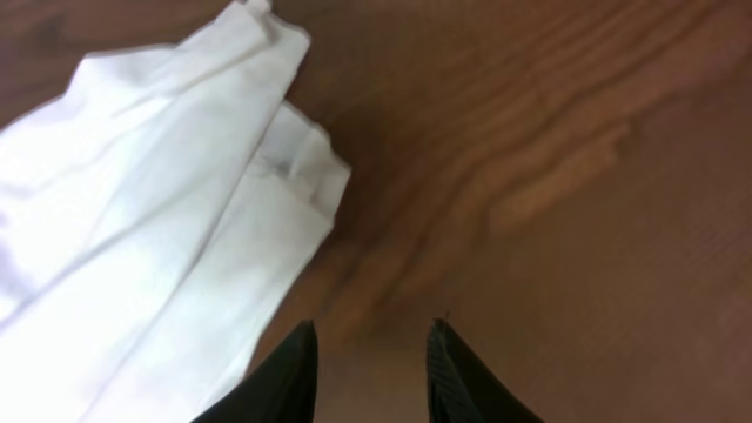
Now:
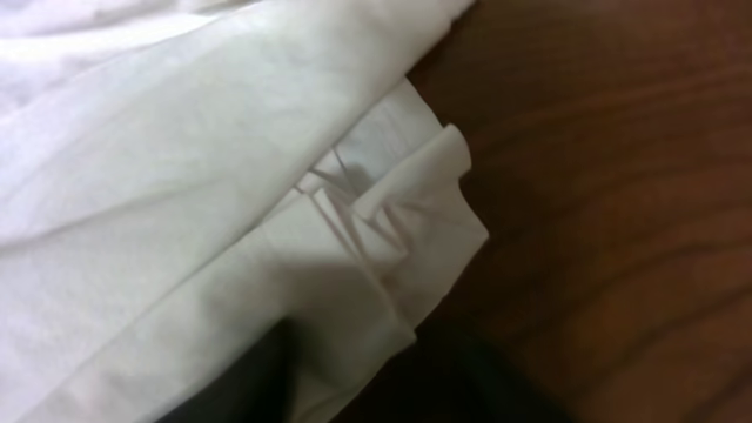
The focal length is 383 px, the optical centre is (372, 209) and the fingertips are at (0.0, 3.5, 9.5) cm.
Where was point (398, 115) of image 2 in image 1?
[286, 121]
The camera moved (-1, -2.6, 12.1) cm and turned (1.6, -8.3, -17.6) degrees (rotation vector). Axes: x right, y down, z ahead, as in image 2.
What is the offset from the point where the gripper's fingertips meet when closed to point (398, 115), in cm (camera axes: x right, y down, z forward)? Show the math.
In image 1: (286, 121)
Lens distortion: small
Without the rotation = (286, 121) rotated by (-1.6, 8.3, 17.6) degrees = (370, 120)
Disparity in x = 370 - 398 = -28 px
Pixels from centre = 370 - 372 = -2 px
Depth = (focal length * move right - pixels from centre * move ahead) / disparity = (383 * (-1) - (-2) * 12.1) / (-28) = (-383 - (-24.2)) / (-28) = -358.8 / (-28) = 12.8 cm
Right of the camera = (x - centre x) * depth / focal length = (398 - 372) * 12.8 / 383 = 0.9 cm
Down from the camera = (y - centre y) * depth / focal length = (115 - 209) * 12.8 / 383 = -3.1 cm
Offset = (right, down, depth) - fingertips = (0.9, -3.1, 12.8) - (0.0, 3.5, 9.5) = (0.9, -6.6, 3.3) cm
Between the fingers? no
